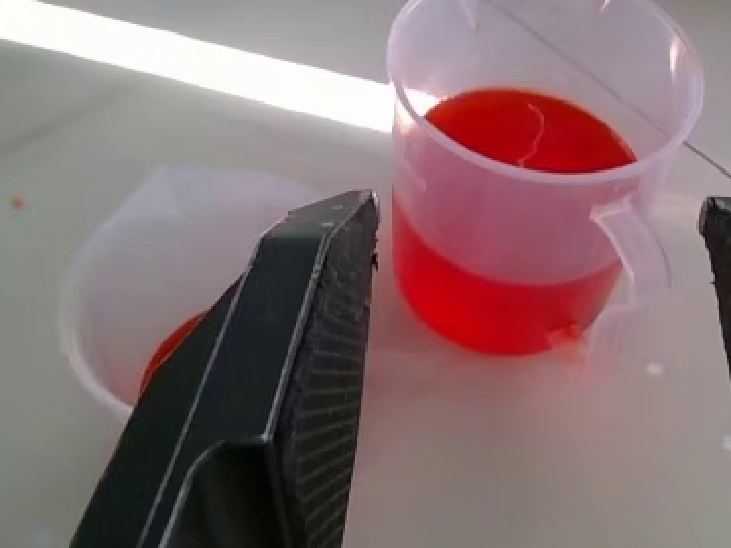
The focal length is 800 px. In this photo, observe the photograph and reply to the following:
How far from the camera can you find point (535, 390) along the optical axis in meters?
0.283

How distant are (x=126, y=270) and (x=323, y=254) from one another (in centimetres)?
16.4

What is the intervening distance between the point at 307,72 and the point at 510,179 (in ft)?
0.600

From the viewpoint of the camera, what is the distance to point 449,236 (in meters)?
0.245

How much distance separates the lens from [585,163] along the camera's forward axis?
0.861 feet

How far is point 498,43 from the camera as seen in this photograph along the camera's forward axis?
0.877 ft

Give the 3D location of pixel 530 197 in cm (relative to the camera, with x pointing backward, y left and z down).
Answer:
(-21.3, -4.5, -2.1)

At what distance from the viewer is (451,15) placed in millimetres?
250

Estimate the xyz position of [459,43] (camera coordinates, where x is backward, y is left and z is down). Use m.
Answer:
(-0.260, -0.032, -0.077)

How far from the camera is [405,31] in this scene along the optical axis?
0.767 feet

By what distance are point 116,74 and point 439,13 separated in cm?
17.7

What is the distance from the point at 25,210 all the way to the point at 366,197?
25.8 centimetres

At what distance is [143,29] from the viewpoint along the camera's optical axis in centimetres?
37.6

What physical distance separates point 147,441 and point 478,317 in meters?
0.215

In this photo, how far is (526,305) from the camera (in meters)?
0.257

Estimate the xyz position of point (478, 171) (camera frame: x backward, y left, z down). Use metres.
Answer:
(-0.212, -0.030, -0.028)

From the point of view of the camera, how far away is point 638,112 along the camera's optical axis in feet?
0.849
